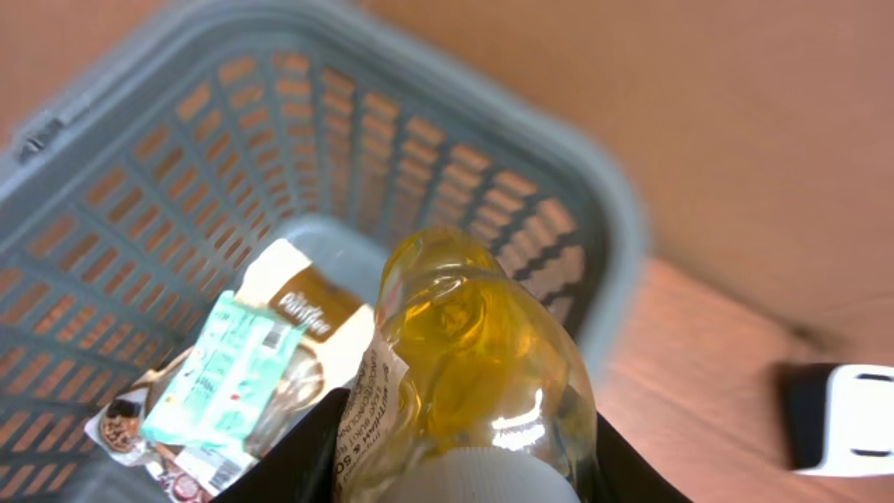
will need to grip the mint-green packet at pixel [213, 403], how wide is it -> Approx. 7.2 centimeters.
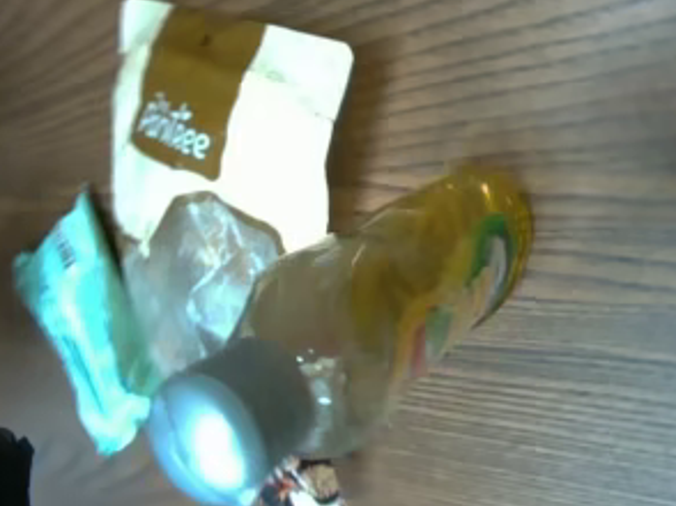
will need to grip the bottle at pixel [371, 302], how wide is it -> Approx. 4.8 centimeters.
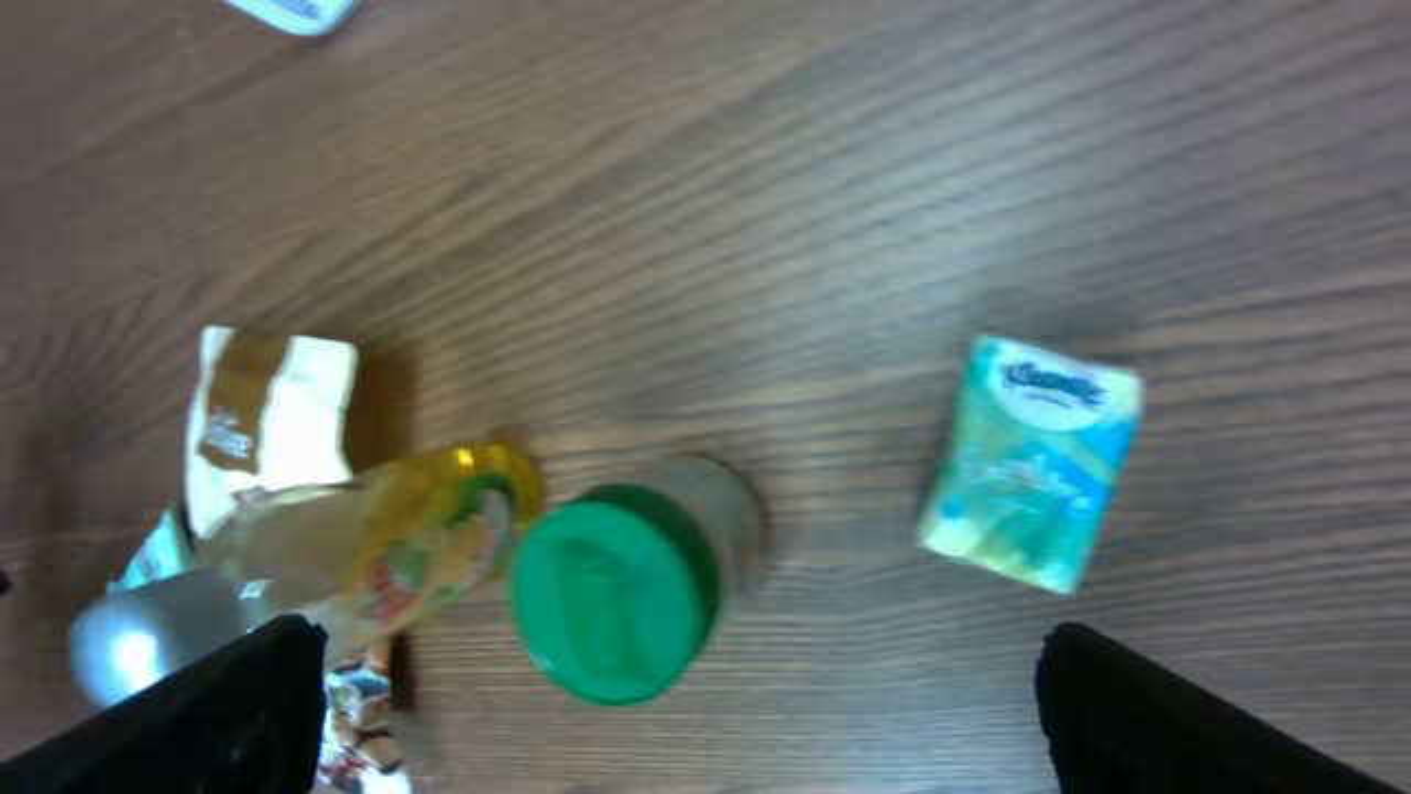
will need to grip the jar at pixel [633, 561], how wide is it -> Approx. 5.9 centimeters.
